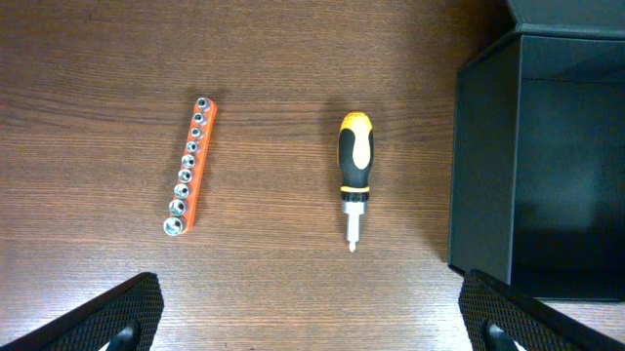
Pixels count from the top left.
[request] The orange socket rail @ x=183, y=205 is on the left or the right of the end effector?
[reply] left
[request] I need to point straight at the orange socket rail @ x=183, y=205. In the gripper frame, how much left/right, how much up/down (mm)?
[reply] 111 left, 69 down
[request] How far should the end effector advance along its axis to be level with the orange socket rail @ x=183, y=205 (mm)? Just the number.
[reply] 160
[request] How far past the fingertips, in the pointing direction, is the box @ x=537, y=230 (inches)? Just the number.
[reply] 6.6
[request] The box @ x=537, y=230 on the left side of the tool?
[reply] No.
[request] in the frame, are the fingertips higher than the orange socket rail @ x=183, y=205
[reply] No.
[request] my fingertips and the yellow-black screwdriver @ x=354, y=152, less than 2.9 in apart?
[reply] No.
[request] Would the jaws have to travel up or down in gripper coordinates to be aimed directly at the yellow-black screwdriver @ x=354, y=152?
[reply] down
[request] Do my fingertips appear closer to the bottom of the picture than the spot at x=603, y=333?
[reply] No.
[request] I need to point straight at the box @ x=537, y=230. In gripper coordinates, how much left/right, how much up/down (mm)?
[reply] 207 right, 100 down
